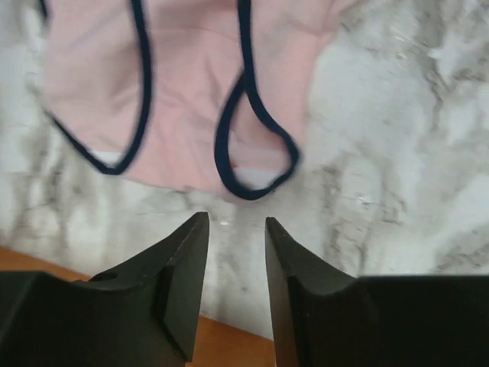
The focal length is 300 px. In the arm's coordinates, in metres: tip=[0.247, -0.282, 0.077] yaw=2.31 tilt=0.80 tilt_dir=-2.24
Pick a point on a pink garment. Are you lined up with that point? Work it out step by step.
Pink garment: pixel (92, 89)
Going straight down, the gripper lands at: (251, 207)
Gap right in the image ~ -0.109 m
Gap up in the image ~ 0.081 m
Image right, in the arm's axes = (cos(yaw), sin(yaw)) = (cos(2.31), sin(2.31)) = (-0.674, 0.739)
Image up, in the arm's axes = (-sin(yaw), cos(yaw)) = (-0.739, -0.674)
Move = gap right * image right + gap up * image up = -0.109 * (-0.674, 0.739) + 0.081 * (-0.739, -0.674) = (0.014, -0.135) m
New position = tip + move = (0.247, -0.282) + (0.014, -0.135) = (0.261, -0.417) m
Distance to move = sqrt(0.014**2 + (-0.135)**2) = 0.136 m
Lined up (within 0.02 m)? 0.136 >= 0.02, so no
